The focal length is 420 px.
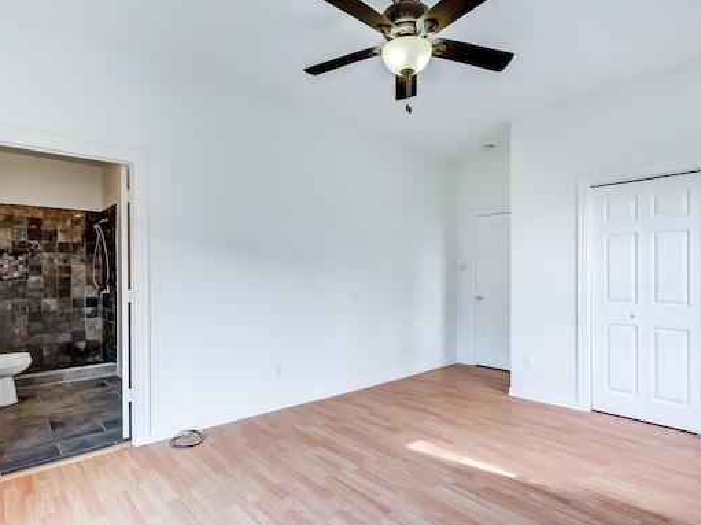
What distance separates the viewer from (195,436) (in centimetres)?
313

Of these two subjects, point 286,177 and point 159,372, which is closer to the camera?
point 159,372

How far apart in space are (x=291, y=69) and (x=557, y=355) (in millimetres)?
3331

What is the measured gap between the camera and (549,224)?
381cm

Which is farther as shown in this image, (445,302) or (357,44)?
(445,302)

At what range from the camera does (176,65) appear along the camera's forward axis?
3081 mm

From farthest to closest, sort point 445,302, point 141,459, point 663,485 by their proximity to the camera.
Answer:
1. point 445,302
2. point 141,459
3. point 663,485

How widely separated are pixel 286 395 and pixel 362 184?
2.27 metres

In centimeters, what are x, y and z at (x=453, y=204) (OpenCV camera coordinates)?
(139, -77, 553)

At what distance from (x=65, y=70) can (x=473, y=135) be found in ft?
11.7

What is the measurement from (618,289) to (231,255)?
3.25m

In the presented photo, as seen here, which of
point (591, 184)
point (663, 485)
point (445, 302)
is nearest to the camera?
point (663, 485)

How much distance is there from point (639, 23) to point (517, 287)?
2.30m

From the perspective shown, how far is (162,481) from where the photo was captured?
2479mm

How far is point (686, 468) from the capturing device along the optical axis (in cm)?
249

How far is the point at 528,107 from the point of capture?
12.2 ft

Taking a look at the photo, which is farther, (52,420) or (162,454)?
(52,420)

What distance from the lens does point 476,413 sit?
3.58 metres

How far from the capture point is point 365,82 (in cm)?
329

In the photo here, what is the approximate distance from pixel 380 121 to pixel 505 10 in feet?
6.13

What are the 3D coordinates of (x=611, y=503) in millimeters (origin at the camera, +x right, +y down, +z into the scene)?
(1385, 1282, 2130)

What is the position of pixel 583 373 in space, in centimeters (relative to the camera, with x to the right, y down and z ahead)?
(205, 98, 356)

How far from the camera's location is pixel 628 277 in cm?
335
